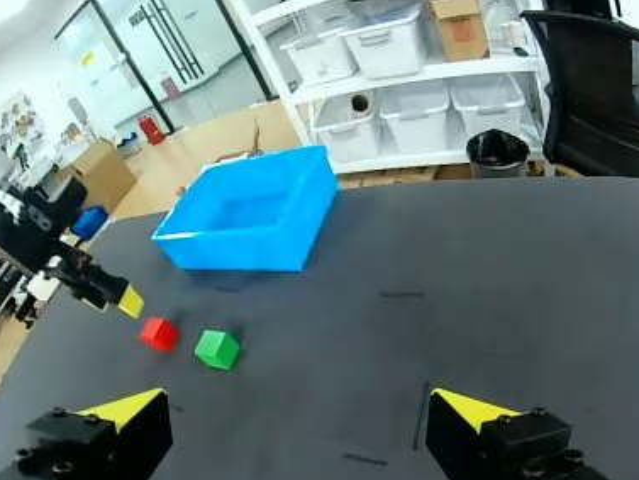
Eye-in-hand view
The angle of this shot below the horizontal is 38°.
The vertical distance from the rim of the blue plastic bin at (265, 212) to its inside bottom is 7.0 centimeters.
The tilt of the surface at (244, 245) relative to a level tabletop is 87°.
